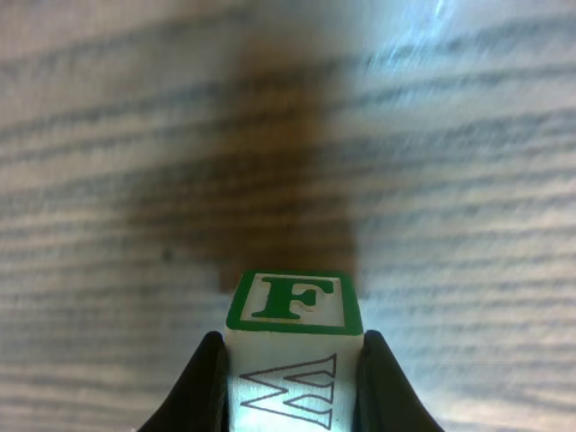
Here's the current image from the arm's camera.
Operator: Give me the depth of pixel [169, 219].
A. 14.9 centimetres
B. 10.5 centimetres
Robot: B
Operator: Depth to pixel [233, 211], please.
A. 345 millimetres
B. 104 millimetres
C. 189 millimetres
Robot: B
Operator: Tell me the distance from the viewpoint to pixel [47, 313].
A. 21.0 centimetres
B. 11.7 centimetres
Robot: B
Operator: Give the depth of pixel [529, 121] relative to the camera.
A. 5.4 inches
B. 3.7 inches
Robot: B
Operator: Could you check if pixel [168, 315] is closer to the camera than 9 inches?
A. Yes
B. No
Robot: A
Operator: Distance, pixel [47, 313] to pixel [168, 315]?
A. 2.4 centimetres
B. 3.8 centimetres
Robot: B
